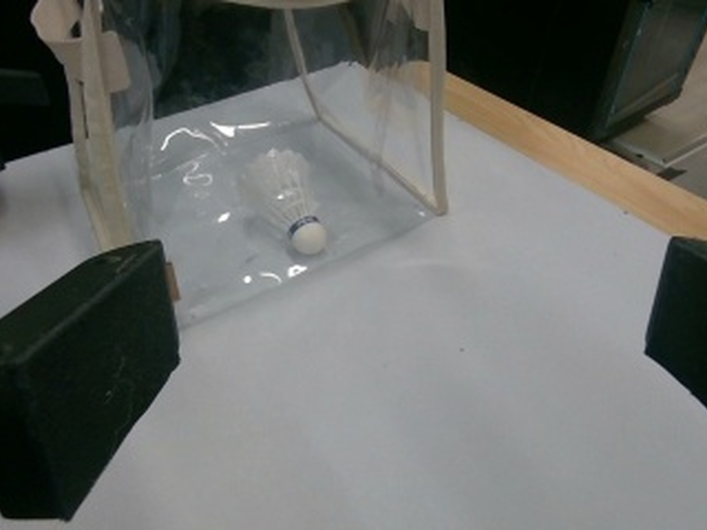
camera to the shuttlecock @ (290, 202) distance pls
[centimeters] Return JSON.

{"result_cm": 36.6}

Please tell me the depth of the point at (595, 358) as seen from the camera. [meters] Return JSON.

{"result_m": 0.291}

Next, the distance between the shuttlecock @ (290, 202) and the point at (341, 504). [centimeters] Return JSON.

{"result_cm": 21.3}

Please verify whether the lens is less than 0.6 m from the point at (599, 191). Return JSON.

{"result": true}

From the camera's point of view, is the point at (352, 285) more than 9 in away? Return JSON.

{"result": true}

